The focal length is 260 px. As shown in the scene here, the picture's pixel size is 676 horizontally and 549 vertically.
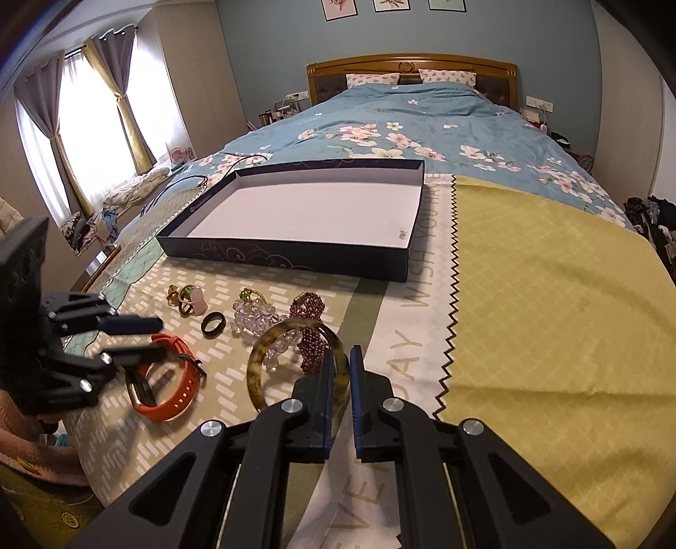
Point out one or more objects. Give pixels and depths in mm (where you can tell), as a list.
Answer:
- beaded bracelets [311, 313]
- navy box [296, 258]: 207 mm

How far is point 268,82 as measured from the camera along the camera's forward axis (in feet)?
6.366

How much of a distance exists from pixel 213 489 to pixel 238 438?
2.2 centimetres

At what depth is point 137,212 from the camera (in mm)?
1592

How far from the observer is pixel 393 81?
1.475 metres

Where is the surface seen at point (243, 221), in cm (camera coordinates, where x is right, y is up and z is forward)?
(-11.8, 8.8, 29.7)

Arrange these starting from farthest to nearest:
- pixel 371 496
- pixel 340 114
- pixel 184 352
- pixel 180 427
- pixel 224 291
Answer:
1. pixel 340 114
2. pixel 224 291
3. pixel 184 352
4. pixel 180 427
5. pixel 371 496

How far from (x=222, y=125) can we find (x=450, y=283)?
2.922 metres

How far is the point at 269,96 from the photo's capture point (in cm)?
208.2

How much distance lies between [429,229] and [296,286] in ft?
0.441

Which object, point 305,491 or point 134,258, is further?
point 134,258

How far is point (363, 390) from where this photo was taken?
9.2 cm

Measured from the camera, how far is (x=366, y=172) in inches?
12.23

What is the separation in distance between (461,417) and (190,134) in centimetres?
276.3

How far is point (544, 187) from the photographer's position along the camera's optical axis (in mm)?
436

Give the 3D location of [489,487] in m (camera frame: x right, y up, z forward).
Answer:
(0.038, -0.049, 0.043)

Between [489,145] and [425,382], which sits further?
[489,145]

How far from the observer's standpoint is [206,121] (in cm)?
192.4
